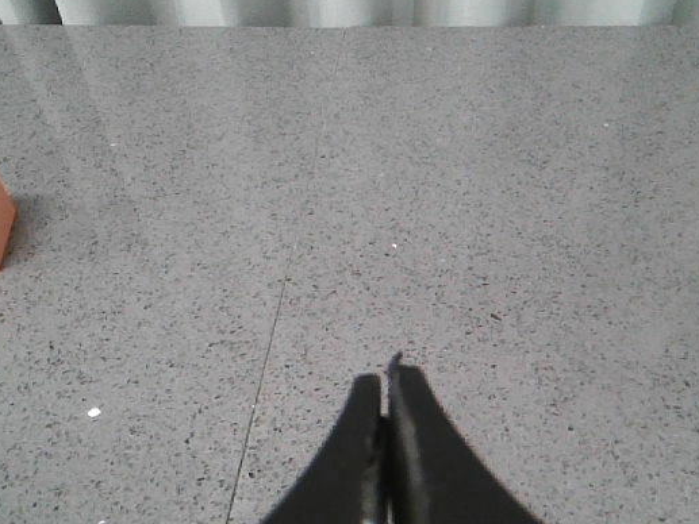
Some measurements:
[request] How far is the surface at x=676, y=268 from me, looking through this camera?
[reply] about 38.7 cm
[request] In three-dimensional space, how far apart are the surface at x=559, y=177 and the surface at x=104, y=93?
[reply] about 37.5 cm
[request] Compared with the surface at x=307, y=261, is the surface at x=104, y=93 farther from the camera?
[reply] yes
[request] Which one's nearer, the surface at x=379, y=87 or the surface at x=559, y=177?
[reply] the surface at x=559, y=177
